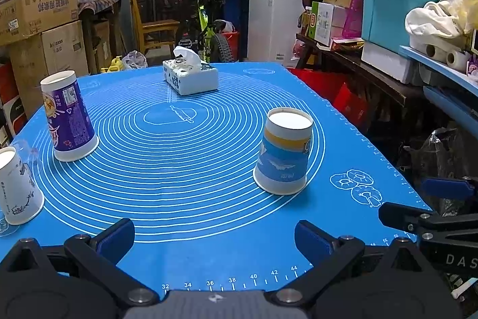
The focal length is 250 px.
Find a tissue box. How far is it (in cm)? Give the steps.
Location: (190, 76)
Edge pixels: (176, 92), (202, 60)
Span in the image = √((202 − 176)² + (92 − 60)²) = 41 px
Actual span ≈ 8.6 cm
Distance = focal length × actual span / span in the image = 250 × 8.6 / 41 = 52.4 cm
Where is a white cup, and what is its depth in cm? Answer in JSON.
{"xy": [13, 186], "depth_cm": 21.7}
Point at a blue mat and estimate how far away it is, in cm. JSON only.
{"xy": [182, 177], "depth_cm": 31.3}
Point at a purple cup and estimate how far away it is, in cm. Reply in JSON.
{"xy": [67, 116], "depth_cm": 30.7}
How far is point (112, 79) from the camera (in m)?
0.631
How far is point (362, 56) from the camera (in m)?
0.821
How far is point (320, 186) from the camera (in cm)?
29.7
